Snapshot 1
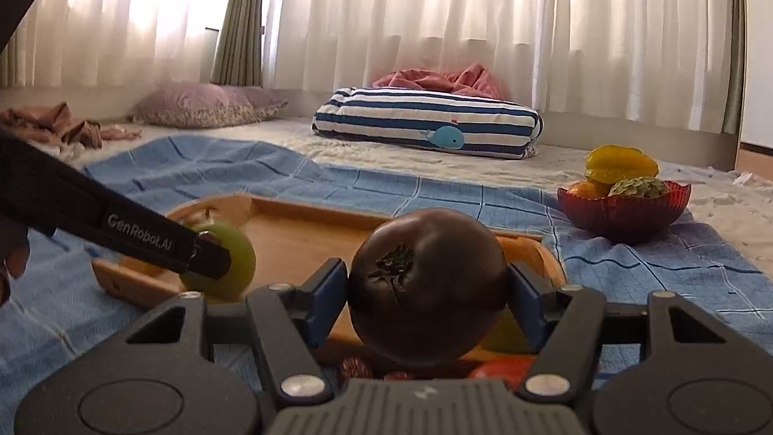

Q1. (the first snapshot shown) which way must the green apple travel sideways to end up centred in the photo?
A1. Right

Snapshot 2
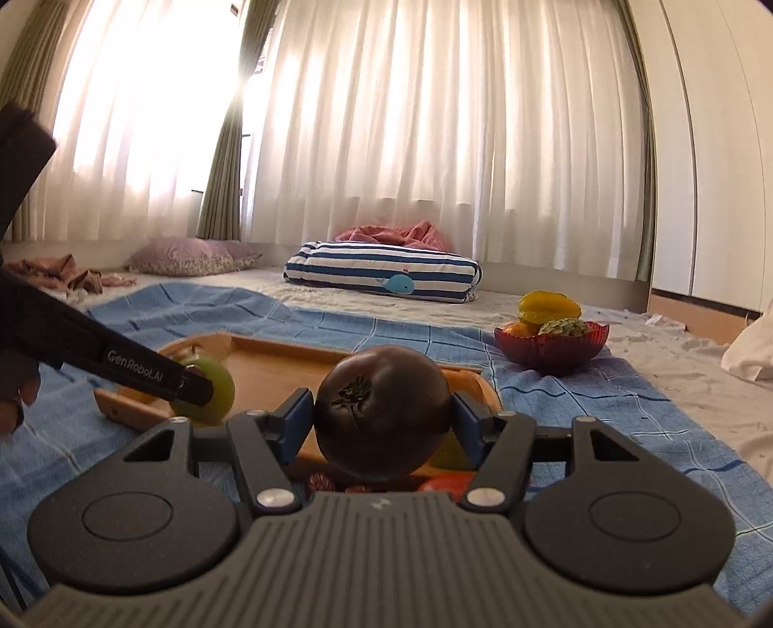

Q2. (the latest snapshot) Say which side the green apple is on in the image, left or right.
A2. Left

